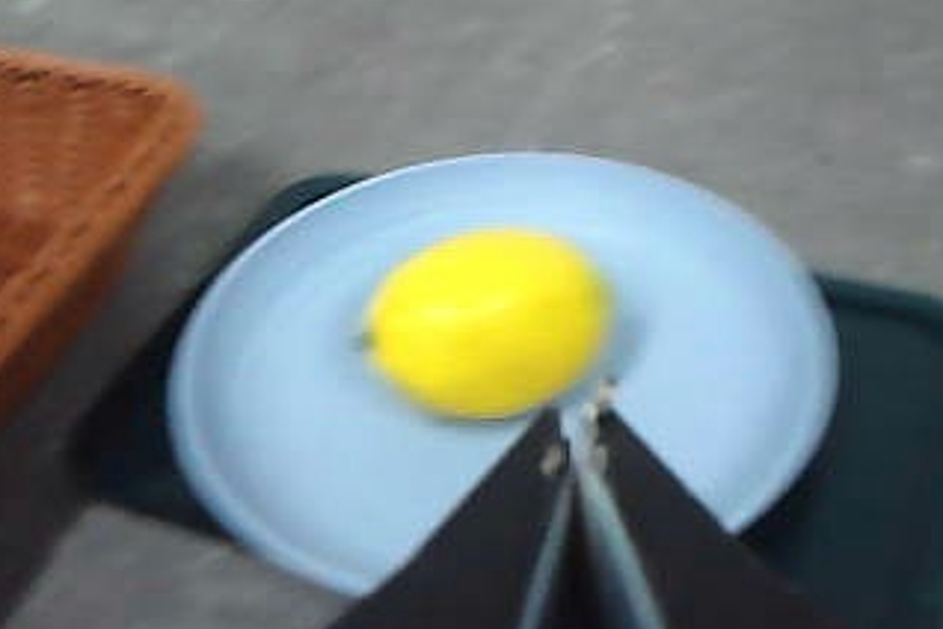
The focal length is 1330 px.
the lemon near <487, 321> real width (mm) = 73
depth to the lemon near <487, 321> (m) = 0.38
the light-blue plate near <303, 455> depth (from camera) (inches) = 16
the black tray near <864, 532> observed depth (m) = 0.38
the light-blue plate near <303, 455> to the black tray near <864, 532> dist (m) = 0.17
